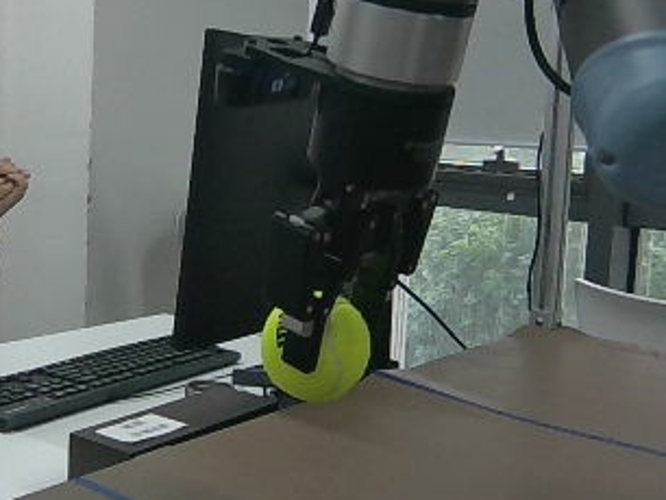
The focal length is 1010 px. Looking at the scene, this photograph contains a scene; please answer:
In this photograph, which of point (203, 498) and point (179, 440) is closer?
point (203, 498)

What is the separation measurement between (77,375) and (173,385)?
0.426 ft

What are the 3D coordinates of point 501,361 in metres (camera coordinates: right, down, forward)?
(0.186, 0.124, 1.151)

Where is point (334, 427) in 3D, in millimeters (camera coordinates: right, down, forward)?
(0, 154, 888)

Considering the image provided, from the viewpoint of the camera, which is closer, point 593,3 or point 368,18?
point 593,3

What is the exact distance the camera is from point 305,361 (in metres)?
0.591

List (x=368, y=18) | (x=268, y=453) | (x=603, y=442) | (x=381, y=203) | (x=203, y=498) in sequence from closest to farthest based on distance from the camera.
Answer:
(x=368, y=18) < (x=381, y=203) < (x=203, y=498) < (x=268, y=453) < (x=603, y=442)

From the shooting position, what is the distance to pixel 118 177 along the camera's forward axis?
237.0 cm

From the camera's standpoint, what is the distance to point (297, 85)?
0.587 meters

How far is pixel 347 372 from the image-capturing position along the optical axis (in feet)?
2.041

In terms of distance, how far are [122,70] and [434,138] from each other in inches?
75.07

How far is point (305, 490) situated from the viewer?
74.4cm

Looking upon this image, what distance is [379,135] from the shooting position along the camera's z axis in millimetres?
536

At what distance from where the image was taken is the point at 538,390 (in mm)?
1051

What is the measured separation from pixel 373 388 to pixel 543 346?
0.991ft

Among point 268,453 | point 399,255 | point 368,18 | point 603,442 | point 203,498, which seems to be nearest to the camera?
point 368,18

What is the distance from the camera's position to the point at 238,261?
104.4 cm

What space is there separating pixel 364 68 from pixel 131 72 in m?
1.931

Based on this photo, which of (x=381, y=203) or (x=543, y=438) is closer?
(x=381, y=203)

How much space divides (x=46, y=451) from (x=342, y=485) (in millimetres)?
438

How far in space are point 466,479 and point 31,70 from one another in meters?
1.861

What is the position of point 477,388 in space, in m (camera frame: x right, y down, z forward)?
(0.145, 0.139, 1.045)

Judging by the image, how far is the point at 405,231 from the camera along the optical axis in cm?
59.7
